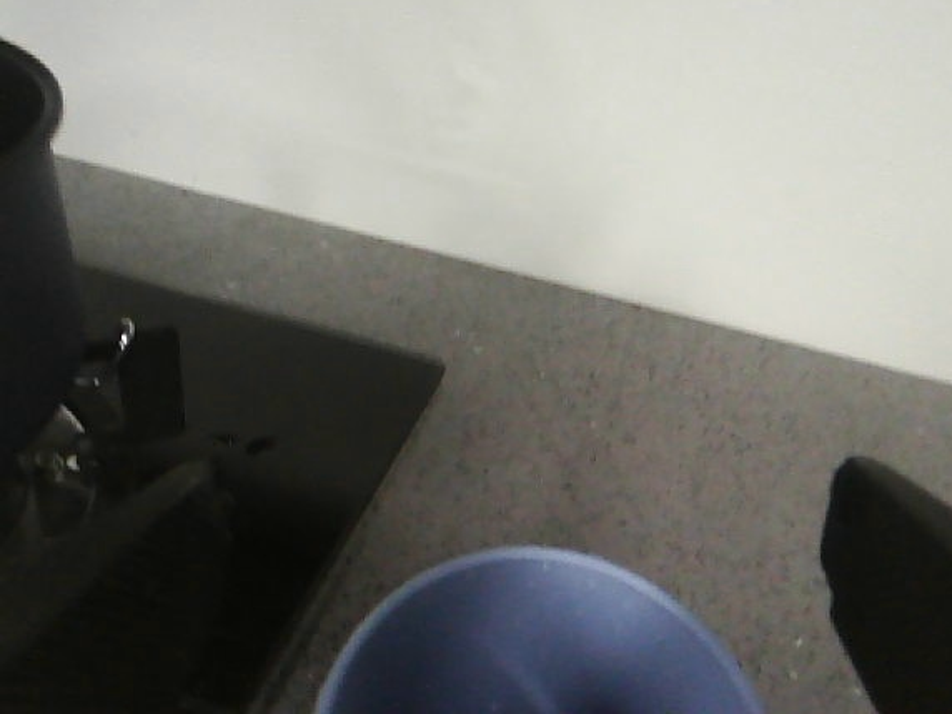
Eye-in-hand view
### For this frame, decide whether the end effector is aligned with the light-blue cup @ (508, 629) to within 2 in.
A. No
B. Yes
A.

### how much further forward from the jaw tips to the light-blue cup @ (508, 629)
A. 3.7 in
B. 2.2 in
C. 6.2 in
B.

